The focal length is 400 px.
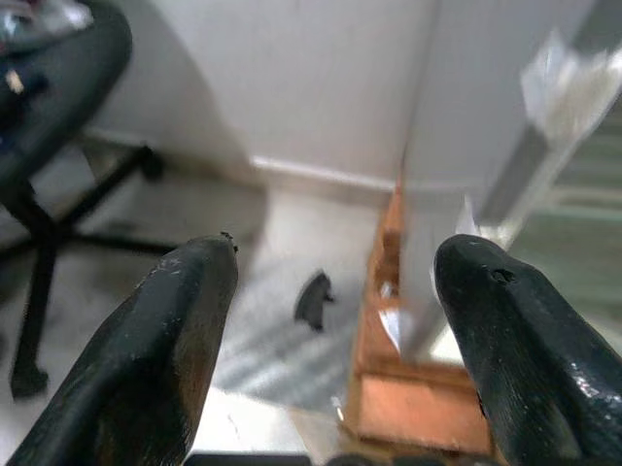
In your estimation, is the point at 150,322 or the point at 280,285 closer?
the point at 150,322

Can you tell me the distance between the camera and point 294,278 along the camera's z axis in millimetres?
848

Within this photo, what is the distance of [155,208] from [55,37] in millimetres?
467

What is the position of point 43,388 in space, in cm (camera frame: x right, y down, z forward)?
(-50.1, 29.0, 72.1)

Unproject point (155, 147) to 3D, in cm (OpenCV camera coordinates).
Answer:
(-38.4, -21.0, 95.4)

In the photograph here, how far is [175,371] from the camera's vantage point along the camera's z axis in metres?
0.061

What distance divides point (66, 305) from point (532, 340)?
952mm

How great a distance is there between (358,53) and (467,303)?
0.661 m

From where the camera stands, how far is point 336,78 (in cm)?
71.1

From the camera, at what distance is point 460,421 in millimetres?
617

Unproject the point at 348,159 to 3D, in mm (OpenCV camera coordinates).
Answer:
(75, -158, 847)

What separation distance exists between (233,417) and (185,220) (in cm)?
44.9

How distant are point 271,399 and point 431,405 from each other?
0.924 feet

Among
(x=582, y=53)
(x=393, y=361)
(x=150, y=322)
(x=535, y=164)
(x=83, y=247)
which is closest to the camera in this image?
(x=150, y=322)

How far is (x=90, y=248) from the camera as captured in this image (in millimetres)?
885

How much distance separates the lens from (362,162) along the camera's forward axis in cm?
84.6

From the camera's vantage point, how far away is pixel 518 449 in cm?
6.5

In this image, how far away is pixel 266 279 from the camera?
847mm

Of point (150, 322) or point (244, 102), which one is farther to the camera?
point (244, 102)

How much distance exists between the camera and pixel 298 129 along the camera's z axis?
818mm

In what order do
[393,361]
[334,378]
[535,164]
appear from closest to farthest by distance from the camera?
[535,164]
[393,361]
[334,378]

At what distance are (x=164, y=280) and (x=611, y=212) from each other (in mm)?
399

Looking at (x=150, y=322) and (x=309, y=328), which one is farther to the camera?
(x=309, y=328)
